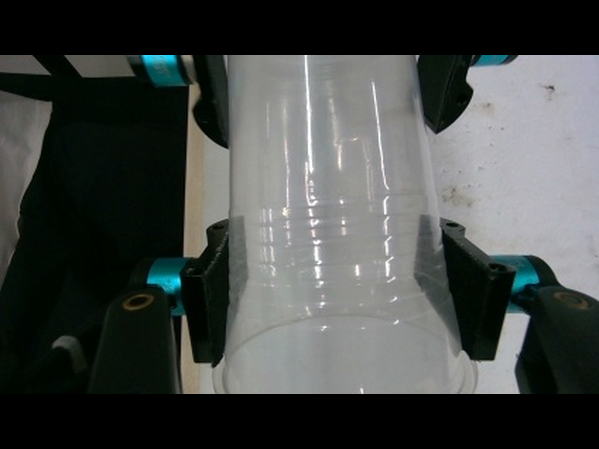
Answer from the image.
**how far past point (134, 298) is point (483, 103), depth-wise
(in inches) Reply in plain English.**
With point (134, 298) set to zero depth, point (483, 103) sits at 6.3 inches.

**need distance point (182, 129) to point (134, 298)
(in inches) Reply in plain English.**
The direct distance between point (182, 129) and point (134, 298) works out to 14.9 inches.

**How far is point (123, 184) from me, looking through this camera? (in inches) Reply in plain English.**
The estimated depth of point (123, 184) from the camera is 14.4 inches.

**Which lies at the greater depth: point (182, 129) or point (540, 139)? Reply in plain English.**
As for point (182, 129) and point (540, 139), the farther away is point (182, 129).

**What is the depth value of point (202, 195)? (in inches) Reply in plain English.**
From the lens, point (202, 195) is about 8.4 inches away.

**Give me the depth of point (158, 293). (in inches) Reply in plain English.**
From where the picture was taken, point (158, 293) is about 2.7 inches away.

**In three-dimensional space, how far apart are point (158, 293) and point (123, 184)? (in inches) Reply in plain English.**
The actual distance between point (158, 293) and point (123, 184) is close to 13.9 inches.

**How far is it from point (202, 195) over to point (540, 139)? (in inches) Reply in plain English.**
The direct distance between point (202, 195) and point (540, 139) works out to 9.6 inches.

